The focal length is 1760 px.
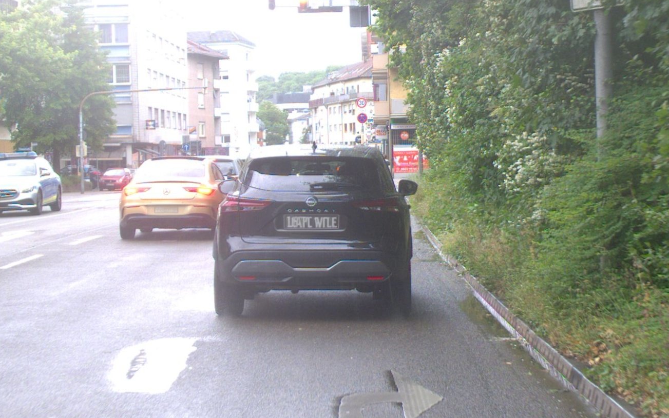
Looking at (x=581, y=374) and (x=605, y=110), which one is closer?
(x=581, y=374)

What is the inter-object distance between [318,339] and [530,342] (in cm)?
190

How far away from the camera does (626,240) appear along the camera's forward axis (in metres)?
12.1

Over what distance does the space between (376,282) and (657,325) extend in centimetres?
457

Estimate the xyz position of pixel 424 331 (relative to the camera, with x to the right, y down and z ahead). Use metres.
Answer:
(0.77, 1.04, 15.11)

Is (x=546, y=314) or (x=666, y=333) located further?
(x=546, y=314)

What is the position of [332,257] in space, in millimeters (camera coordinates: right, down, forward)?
(-14, 416, 15200)

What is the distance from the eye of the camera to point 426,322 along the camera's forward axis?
50.1ft

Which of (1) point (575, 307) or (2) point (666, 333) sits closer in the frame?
(2) point (666, 333)

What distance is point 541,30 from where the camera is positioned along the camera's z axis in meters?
13.6

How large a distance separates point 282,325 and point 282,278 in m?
0.44

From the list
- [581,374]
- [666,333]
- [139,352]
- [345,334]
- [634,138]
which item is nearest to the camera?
[666,333]

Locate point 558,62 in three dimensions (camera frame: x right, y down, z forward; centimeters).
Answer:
(179, -116, 1399)

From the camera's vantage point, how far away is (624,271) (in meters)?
12.4

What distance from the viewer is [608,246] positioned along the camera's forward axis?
1213 cm

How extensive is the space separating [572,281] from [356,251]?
109 inches

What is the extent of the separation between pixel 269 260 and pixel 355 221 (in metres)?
0.81

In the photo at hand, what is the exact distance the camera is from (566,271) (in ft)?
45.8

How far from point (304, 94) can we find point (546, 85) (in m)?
2.22

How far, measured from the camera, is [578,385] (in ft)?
38.3

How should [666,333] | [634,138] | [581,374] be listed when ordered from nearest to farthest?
[666,333], [581,374], [634,138]

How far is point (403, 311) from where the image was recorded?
15088 mm

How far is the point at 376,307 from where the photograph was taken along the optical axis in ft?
50.0
